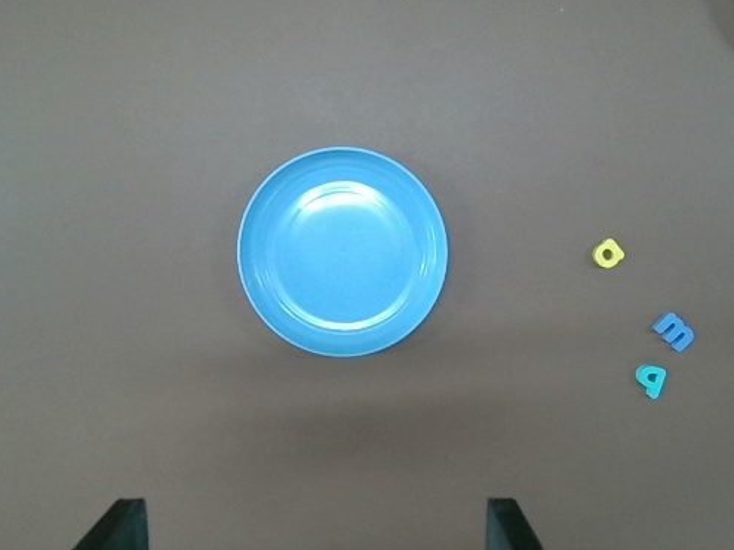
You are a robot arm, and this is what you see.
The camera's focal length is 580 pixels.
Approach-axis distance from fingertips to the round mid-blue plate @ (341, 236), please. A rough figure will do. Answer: about 40 centimeters
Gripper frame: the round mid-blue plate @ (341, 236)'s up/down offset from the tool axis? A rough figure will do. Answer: up 8 centimeters
